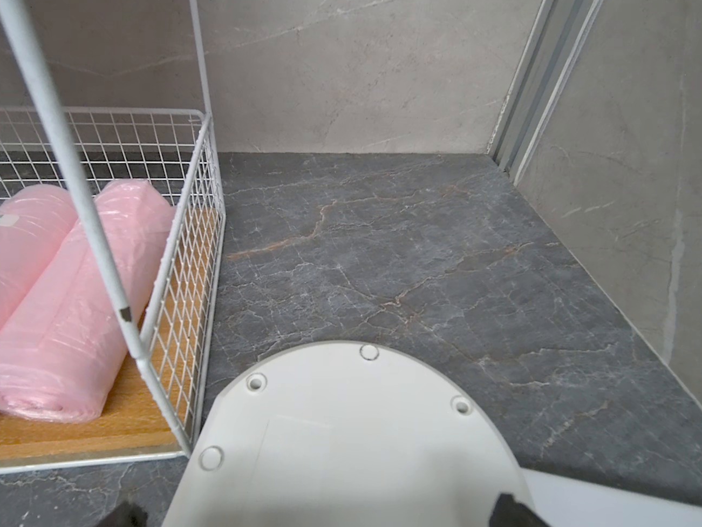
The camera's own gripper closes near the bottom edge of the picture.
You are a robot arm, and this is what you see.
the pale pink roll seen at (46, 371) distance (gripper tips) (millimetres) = 135
